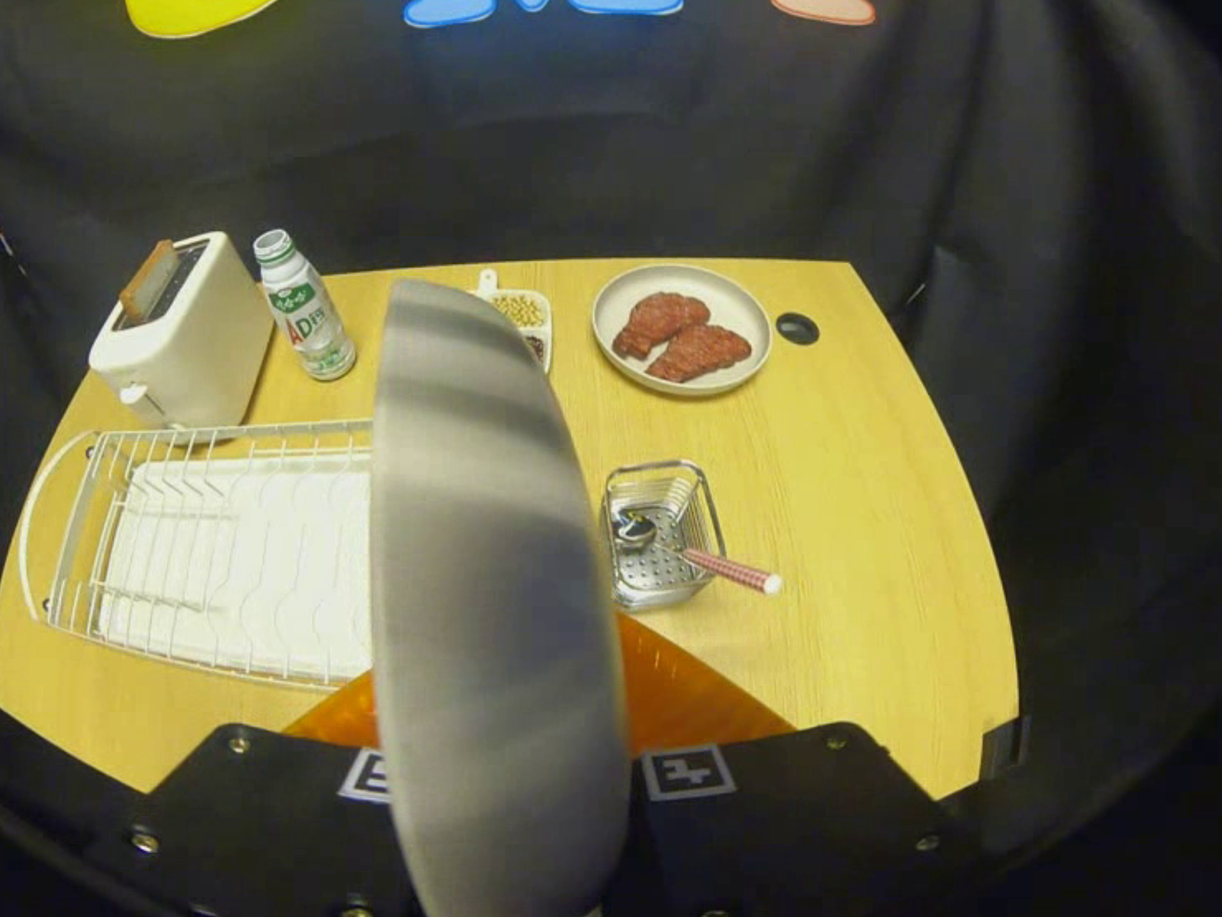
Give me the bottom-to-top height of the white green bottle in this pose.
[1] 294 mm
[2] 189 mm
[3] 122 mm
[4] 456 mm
[2]
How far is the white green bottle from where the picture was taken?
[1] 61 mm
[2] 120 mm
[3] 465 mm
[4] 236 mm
[3]
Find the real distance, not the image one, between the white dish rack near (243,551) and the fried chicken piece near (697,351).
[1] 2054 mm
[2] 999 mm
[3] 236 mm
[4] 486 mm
[4]
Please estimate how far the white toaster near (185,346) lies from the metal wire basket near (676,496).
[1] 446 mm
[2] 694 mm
[1]
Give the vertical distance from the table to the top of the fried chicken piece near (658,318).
24 mm
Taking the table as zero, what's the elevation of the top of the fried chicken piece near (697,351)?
21 mm
